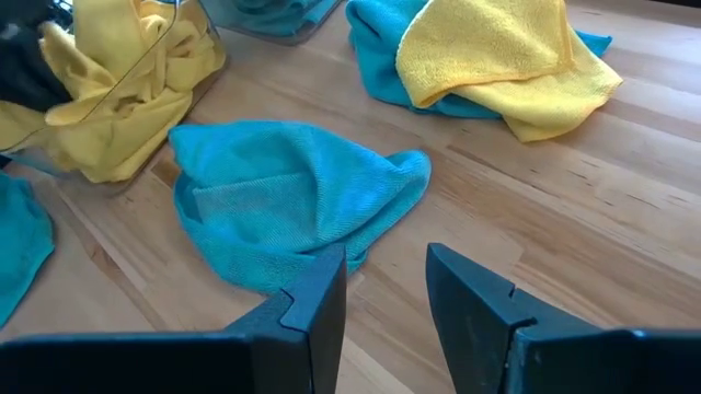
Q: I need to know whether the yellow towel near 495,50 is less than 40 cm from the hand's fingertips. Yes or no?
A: Yes
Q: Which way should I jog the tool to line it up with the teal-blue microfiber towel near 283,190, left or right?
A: Left
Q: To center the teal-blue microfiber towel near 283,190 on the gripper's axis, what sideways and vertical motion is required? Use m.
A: 0.076 m left, 0.049 m down
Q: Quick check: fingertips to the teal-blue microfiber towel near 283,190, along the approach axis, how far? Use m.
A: Roughly 0.197 m
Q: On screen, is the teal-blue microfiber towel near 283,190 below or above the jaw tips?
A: Above
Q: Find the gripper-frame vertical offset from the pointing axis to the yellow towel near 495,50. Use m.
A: 0.066 m up
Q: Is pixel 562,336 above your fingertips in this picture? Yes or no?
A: No
